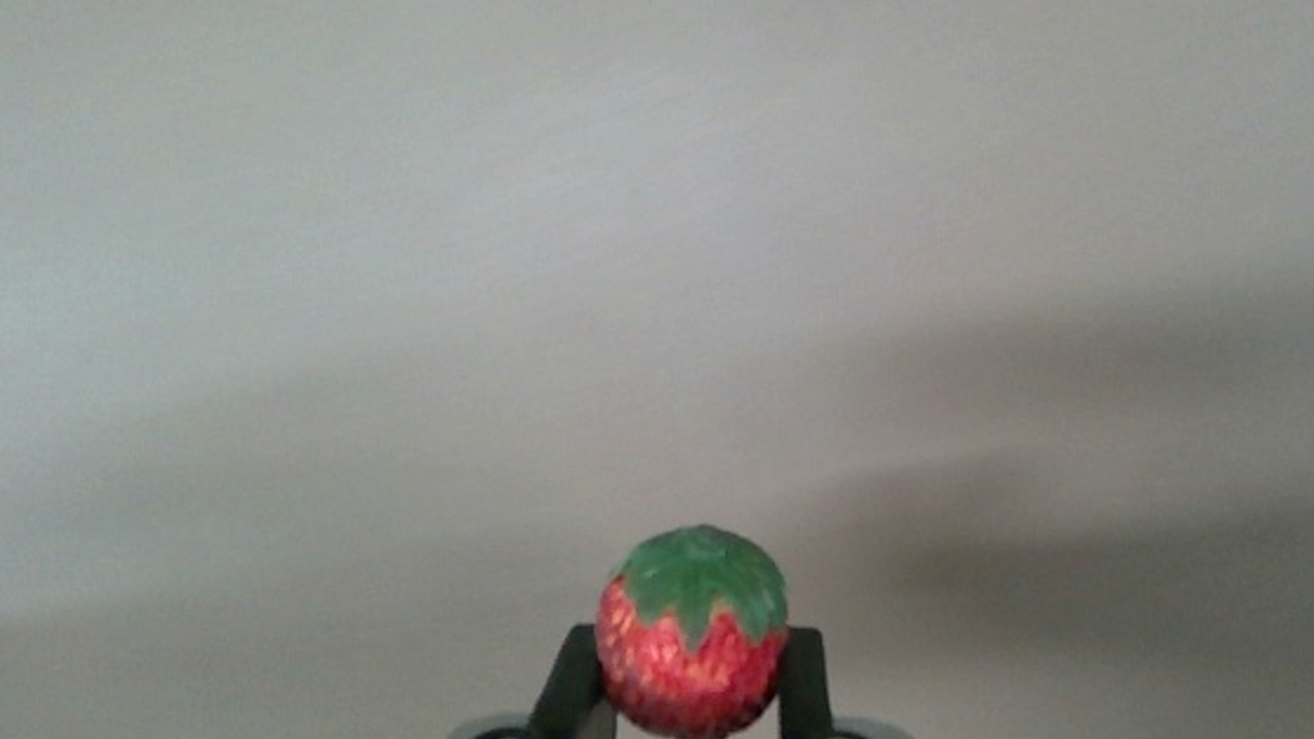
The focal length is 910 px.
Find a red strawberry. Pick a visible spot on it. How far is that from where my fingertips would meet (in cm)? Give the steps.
Where the fingertips would meet: pixel (699, 681), depth ≈ 16.4 cm
Red strawberry: pixel (693, 606), depth ≈ 13.8 cm
Forward = object depth - fingertip depth = 13.8 - 16.4 = -2.6 cm
Right of the fingertips ≈ 0.1 cm
Down from the fingertips ≈ -2.1 cm
Total distance = √(forward² + right² + down²) = √((-2.6)² + 0.1² + (-2.1)²) = 3.3 cm
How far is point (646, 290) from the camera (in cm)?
25.6
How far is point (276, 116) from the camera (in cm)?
26.9
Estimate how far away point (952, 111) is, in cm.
23.5
